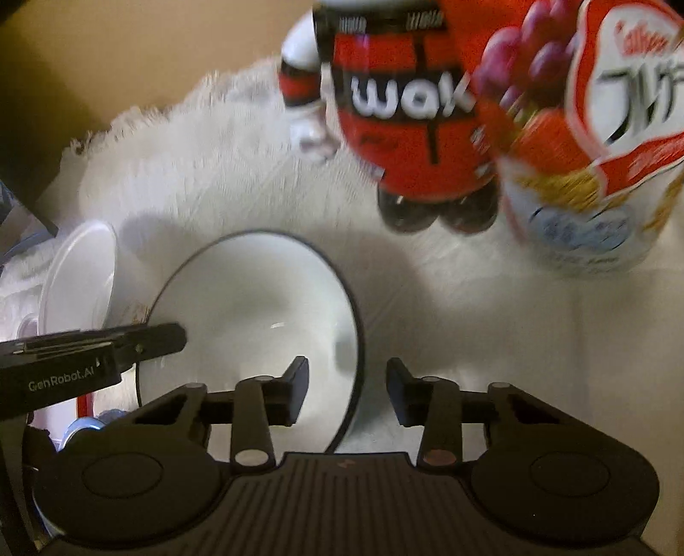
What's the z-distance of pixel (552, 158) from the camera?
(A) 191 mm
(B) 54 mm
(C) 102 mm
Answer: C
Estimate the camera's range to pixel (268, 79).
(A) 1062 mm
(B) 220 mm
(C) 483 mm
Answer: B
which is deeper pixel (350, 395) or pixel (499, 80)
(A) pixel (350, 395)
(B) pixel (499, 80)
Answer: A
How far into the scene is pixel (240, 168), counting from the camera?
(A) 245 mm
(B) 128 mm
Answer: A
distance from camera to pixel (415, 273)?
(A) 106 mm
(B) 53 mm
(C) 210 mm
Answer: C
Say how far pixel (419, 338) is from pixel (499, 80).
(A) 150 mm
(B) 272 mm
(C) 494 mm
(D) 83 mm
Answer: A
Camera distance of pixel (419, 338)?
(A) 192 mm
(B) 102 mm
(C) 359 mm
(D) 671 mm
Answer: A
